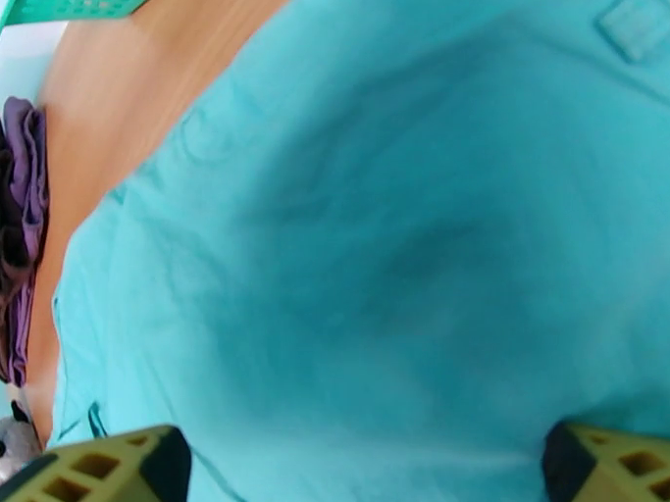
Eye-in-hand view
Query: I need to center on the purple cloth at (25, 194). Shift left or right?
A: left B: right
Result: A
